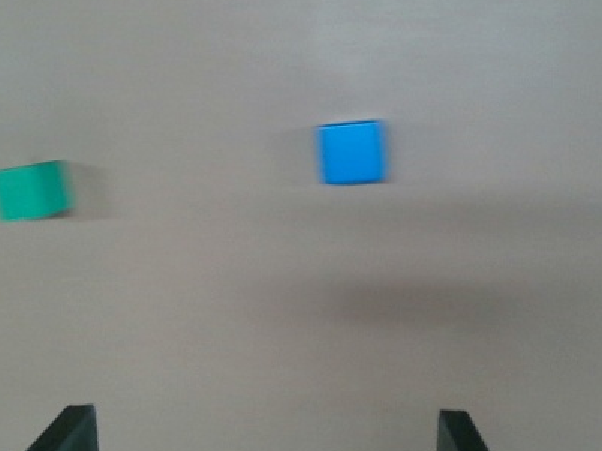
Tell me the distance from the viewpoint to pixel (146, 354). (Unit: centimetres) Tell me briefly.
61.5 centimetres.
Depth of pixel (376, 334) from the viewer, in centimetres? Tell me briefly.
Approximately 55.9 centimetres.
what is distance of pixel (590, 283) to the camera
(Unit: centimetres) Tell me briefly.
50.9 centimetres from the camera.
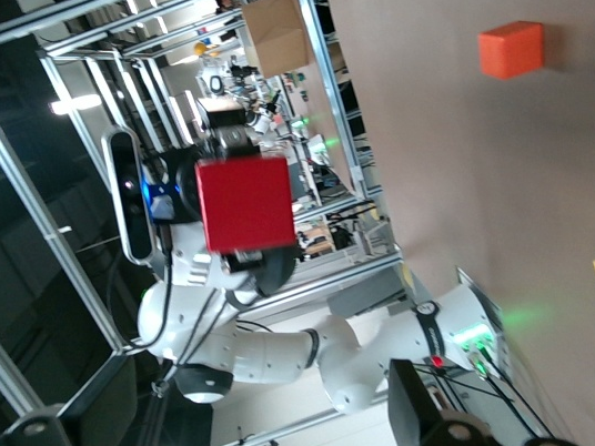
Tell me the distance from the viewpoint to pixel (181, 206). (Unit: centimetres) Tell me briefly.
38.9 centimetres.
Depth of pixel (454, 283) from the viewer, in centimetres? Tell me briefly.
Approximately 111.6 centimetres.
what is distance of pixel (16, 28) to the camera
(Unit: centimetres) Tell me briefly.
136.9 centimetres from the camera.
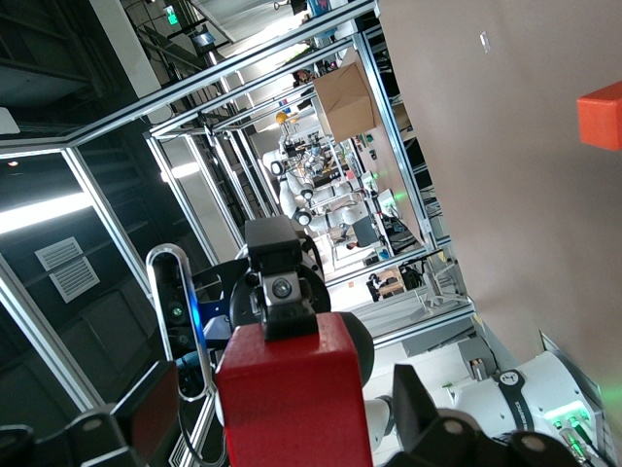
Tell me the distance from the viewpoint to pixel (502, 63). (Unit: centimetres) Tell me briefly.
59.2 centimetres.
Depth of pixel (400, 29) from the viewer, in centimetres? Tell me briefly.
Approximately 104.9 centimetres.
what is distance of pixel (307, 260) to the camera
(Unit: centimetres) Tell me briefly.
27.9 centimetres from the camera.
